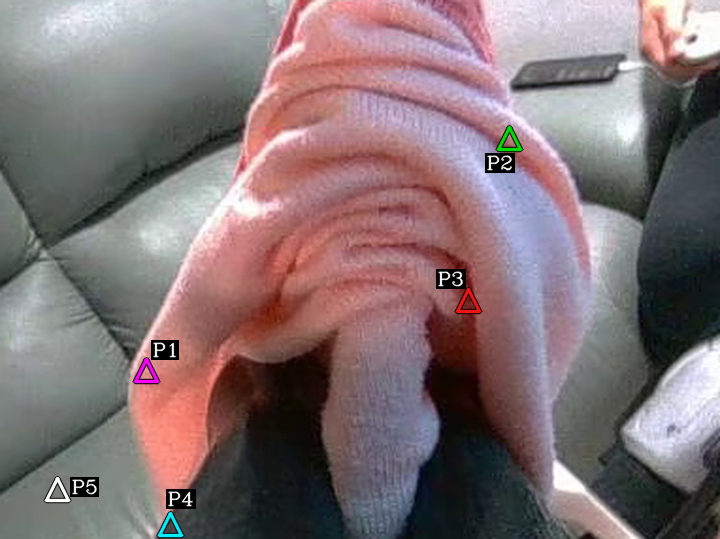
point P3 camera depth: 3.0 inches.
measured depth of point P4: 2.5 inches.
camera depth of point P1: 3.6 inches.
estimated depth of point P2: 3.1 inches.
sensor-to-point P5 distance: 34.5 inches.
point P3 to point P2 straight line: 0.7 inches.
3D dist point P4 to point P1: 1.2 inches.
